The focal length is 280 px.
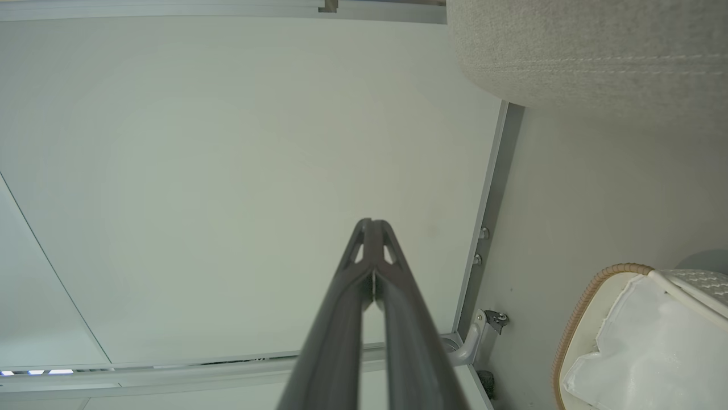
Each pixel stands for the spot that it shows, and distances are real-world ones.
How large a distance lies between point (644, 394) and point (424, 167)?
21.77 inches

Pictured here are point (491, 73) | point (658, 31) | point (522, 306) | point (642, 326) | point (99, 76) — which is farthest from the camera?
point (522, 306)

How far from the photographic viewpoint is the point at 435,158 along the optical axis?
0.70 meters

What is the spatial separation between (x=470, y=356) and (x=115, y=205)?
105.5 centimetres

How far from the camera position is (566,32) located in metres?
0.18

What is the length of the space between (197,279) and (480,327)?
0.82 meters

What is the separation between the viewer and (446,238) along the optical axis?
2.663 feet

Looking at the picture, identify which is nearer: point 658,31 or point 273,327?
point 658,31

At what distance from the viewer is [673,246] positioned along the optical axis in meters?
0.39

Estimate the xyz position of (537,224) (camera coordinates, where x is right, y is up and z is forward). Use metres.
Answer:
(0.420, -0.049, 0.665)

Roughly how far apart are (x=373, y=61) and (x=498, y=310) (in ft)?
2.54

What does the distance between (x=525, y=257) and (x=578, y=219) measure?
0.20 metres

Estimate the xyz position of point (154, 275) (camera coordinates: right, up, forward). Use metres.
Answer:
(-0.574, -0.199, 0.756)

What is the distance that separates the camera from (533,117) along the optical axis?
667mm

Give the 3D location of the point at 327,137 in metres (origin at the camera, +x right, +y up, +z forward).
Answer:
(-0.081, 0.154, 0.650)

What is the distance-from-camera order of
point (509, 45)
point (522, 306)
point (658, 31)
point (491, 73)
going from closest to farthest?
1. point (658, 31)
2. point (509, 45)
3. point (491, 73)
4. point (522, 306)

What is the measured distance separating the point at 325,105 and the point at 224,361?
90.7cm

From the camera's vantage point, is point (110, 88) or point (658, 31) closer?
point (658, 31)

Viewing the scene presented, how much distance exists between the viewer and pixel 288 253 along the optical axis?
772 millimetres

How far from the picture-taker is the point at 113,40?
519 mm

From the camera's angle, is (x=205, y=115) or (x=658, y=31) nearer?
(x=658, y=31)

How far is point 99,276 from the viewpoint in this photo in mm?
739

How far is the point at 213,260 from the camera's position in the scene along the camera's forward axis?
0.76m
